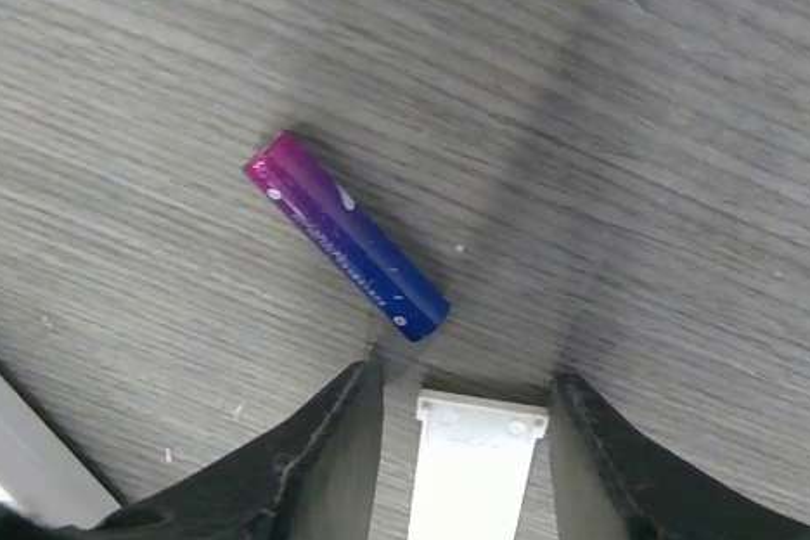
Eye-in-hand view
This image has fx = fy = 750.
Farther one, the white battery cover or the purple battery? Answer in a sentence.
Of the white battery cover and the purple battery, the camera is farther from the white battery cover.
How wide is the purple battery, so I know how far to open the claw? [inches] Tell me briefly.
The breadth of the purple battery is about 0.4 inches.
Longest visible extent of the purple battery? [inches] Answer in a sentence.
The longest side of the purple battery is approximately 1.7 inches.
